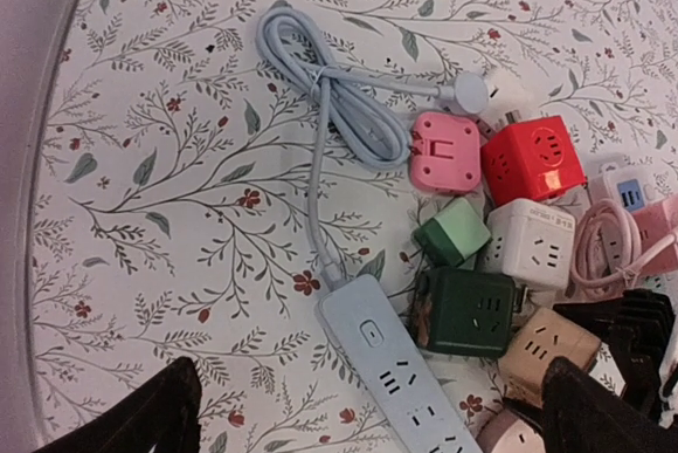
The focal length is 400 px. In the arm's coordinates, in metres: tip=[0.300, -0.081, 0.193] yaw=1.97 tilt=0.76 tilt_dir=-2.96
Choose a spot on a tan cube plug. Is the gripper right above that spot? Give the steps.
Tan cube plug: pixel (549, 336)
Going straight down, the gripper lands at: (318, 332)
Gap right in the image ≈ 0.155 m
Gap up in the image ≈ -0.007 m
Image right, in the arm's axes = (cos(yaw), sin(yaw)) = (cos(1.97), sin(1.97)) = (-0.389, 0.921)
Image up, in the arm's axes = (-sin(yaw), cos(yaw)) = (-0.921, -0.389)
Move = gap right × image right + gap up × image up = 0.155 × (-0.389, 0.921) + (-0.007) × (-0.921, -0.389) = (-0.054, 0.145) m
New position = tip + move = (0.300, -0.081) + (-0.054, 0.145) = (0.246, 0.064) m
Length of the move = √((-0.054)² + 0.145²) = 0.155 m
Lined up (within 0.02 m)? 0.155 ≥ 0.02, so no
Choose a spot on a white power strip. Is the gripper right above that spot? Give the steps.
White power strip: pixel (357, 310)
Going straight down, the gripper lands at: (318, 332)
Gap right in the image ≈ 0.024 m
Gap up in the image ≈ 0.017 m
Image right, in the arm's axes = (cos(yaw), sin(yaw)) = (cos(1.97), sin(1.97)) = (-0.389, 0.921)
Image up, in the arm's axes = (-sin(yaw), cos(yaw)) = (-0.921, -0.389)
Move = gap right × image right + gap up × image up = 0.024 × (-0.389, 0.921) + 0.017 × (-0.921, -0.389) = (-0.025, 0.015) m
New position = tip + move = (0.300, -0.081) + (-0.025, 0.015) = (0.275, -0.066) m
Length of the move = √((-0.025)² + 0.015²) = 0.029 m
Lined up (within 0.02 m)? 0.029 ≥ 0.02, so no
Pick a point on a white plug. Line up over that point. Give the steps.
White plug: pixel (531, 246)
Going straight down, the gripper lands at: (318, 332)
Gap right in the image ≈ 0.141 m
Gap up in the image ≈ 0.058 m
Image right, in the arm's axes = (cos(yaw), sin(yaw)) = (cos(1.97), sin(1.97)) = (-0.389, 0.921)
Image up, in the arm's axes = (-sin(yaw), cos(yaw)) = (-0.921, -0.389)
Move = gap right × image right + gap up × image up = 0.141 × (-0.389, 0.921) + 0.058 × (-0.921, -0.389) = (-0.108, 0.107) m
New position = tip + move = (0.300, -0.081) + (-0.108, 0.107) = (0.192, 0.026) m
Length of the move = √((-0.108)² + 0.107²) = 0.152 m
Lined up before moving (within 0.02 m)? 0.152 ≥ 0.02, so no
